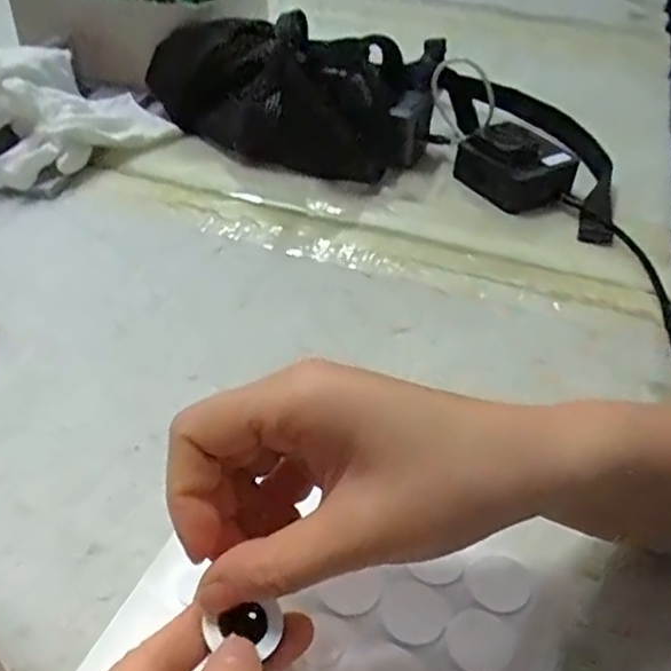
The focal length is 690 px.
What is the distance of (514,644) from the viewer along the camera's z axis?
0.277 meters

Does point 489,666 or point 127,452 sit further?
point 127,452

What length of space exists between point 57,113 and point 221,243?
0.183m

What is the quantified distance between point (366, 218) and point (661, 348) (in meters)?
0.234

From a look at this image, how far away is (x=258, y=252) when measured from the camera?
1.670 feet

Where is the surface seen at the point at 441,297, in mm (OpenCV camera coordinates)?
(73, -26, 480)

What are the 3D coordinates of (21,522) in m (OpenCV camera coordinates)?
(-0.155, 0.092, 0.336)

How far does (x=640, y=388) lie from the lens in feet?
1.428

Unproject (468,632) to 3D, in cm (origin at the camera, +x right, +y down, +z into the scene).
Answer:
(5.5, 12.1, 27.8)

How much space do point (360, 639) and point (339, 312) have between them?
242 millimetres

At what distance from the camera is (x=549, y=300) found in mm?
480

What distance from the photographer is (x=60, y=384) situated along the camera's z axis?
0.407m

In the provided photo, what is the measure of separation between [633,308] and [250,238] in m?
0.277

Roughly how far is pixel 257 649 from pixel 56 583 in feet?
0.446

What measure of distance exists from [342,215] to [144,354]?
0.659ft

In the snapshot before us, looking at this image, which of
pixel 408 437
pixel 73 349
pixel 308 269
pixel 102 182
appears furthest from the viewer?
pixel 102 182

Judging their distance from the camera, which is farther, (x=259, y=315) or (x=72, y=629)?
(x=259, y=315)

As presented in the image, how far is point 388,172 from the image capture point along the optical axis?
23.68 inches

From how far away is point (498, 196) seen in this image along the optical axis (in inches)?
22.84

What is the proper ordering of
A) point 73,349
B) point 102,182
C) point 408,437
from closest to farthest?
point 408,437 < point 73,349 < point 102,182

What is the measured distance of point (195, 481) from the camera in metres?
0.222

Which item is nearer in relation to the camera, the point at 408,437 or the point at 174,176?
the point at 408,437

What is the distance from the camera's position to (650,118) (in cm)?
76.4
